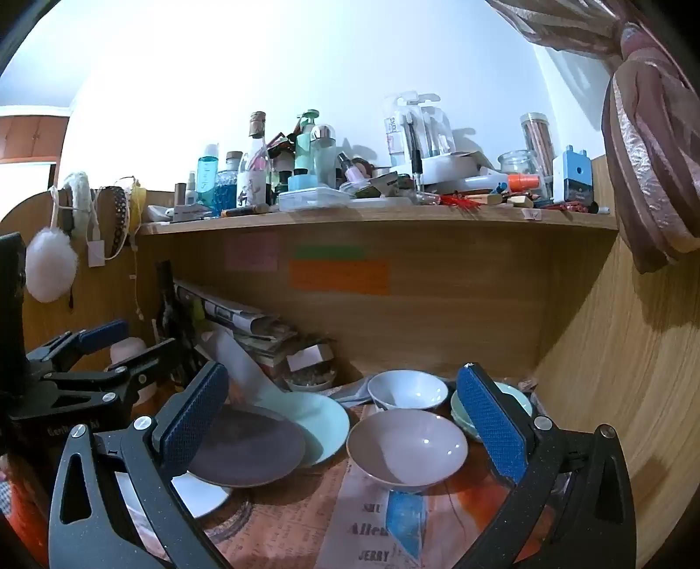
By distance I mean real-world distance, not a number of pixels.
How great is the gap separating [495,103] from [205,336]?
28.25 inches

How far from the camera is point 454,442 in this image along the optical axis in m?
0.31

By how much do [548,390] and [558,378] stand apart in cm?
4.2

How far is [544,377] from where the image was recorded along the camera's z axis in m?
0.38

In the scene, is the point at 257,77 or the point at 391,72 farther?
the point at 257,77

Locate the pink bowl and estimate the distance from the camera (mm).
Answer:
[407,447], 352 mm

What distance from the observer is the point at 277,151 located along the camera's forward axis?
45.3 cm

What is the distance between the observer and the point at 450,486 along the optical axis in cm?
26.7

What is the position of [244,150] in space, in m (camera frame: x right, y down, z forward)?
(-0.232, -0.329, 0.547)

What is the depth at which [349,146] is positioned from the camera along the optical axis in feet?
1.58

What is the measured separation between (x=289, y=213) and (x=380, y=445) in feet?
1.13

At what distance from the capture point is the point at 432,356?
1.652 ft

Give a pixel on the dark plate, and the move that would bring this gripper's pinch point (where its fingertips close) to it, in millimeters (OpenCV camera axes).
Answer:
(249, 450), offset (-136, 195, 196)

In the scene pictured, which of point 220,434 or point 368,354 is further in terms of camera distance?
point 368,354

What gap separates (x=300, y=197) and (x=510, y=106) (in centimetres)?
46.8

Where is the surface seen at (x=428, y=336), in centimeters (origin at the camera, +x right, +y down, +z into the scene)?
(16.5, 8.8, 49.9)

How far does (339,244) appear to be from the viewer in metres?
0.52

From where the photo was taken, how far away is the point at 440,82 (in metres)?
0.40

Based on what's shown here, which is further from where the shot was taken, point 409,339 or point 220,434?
point 409,339
